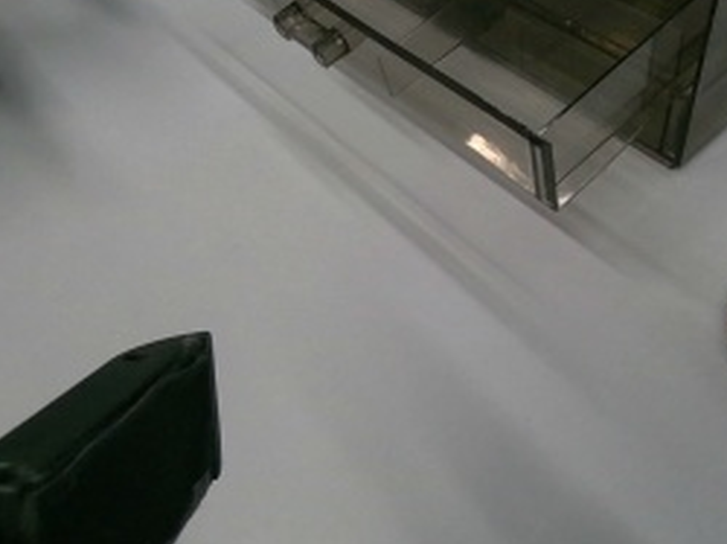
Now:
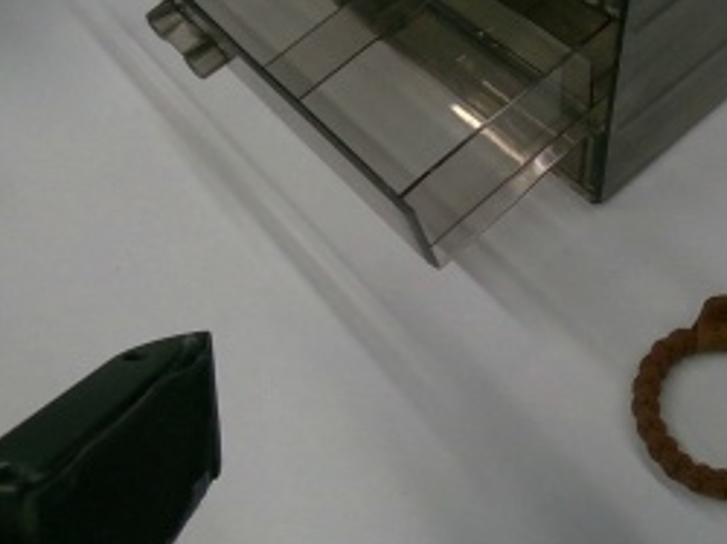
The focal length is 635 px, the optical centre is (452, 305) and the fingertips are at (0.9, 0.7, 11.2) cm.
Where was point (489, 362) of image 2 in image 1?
[593, 304]
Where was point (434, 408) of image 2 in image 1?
[546, 346]
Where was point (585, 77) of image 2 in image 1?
[675, 45]
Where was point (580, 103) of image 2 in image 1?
[665, 73]
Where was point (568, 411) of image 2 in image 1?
[671, 341]
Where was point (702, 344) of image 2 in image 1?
out of view
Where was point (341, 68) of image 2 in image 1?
[444, 57]
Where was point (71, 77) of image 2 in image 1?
[176, 89]
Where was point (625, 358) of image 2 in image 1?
[718, 293]
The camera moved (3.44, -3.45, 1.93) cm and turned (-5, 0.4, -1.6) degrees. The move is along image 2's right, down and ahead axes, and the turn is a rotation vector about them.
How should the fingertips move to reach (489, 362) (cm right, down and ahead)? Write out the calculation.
In image 1: (593, 304)
Lens distortion: small
Without the rotation = (593, 304) rotated by (5, -0.4, 1.6) degrees = (590, 252)
Disparity in y = 252 − 362 = -110 px
Pixels from centre = 252 − 305 = -53 px
Depth = (focal length × move down − pixels from centre × move ahead) / disparity = (635 × (-3.45) − (-53) × 1.93) / (-110) = (-2190.75 − (-102.29)) / (-110) = -2088.46 / (-110) = 19.0 cm
Right of the camera = (x − centre x) × depth / focal length = (489 − 452) × 19.0 / 635 = 1.1 cm
Down from the camera = (y − centre y) × depth / focal length = (362 − 305) × 19.0 / 635 = 1.7 cm
Offset = (right, down, depth) − fingertips = (1.1, 1.7, 19.0) − (0.9, 0.7, 11.2) = (0.2, 1.0, 7.8) cm
Between the fingers? no
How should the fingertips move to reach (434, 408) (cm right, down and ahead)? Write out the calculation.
In image 1: (546, 346)
Lens distortion: small
Without the rotation = (546, 346) rotated by (5, -0.4, 1.6) degrees = (541, 293)
Disparity in y = 293 − 408 = -115 px
Pixels from centre = 293 − 305 = -12 px
Depth = (focal length × move down − pixels from centre × move ahead) / disparity = (635 × (-3.45) − (-12) × 1.93) / (-115) = (-2190.75 − (-23.16)) / (-115) = -2167.59 / (-115) = 18.8 cm
Right of the camera = (x − centre x) × depth / focal length = (434 − 452) × 18.8 / 635 = -0.5 cm
Down from the camera = (y − centre y) × depth / focal length = (408 − 305) × 18.8 / 635 = 3.0 cm
Offset = (right, down, depth) − fingertips = (-0.5, 3.0, 18.8) − (0.9, 0.7, 11.2) = (-1.4, 2.3, 7.6) cm
Between the fingers? no
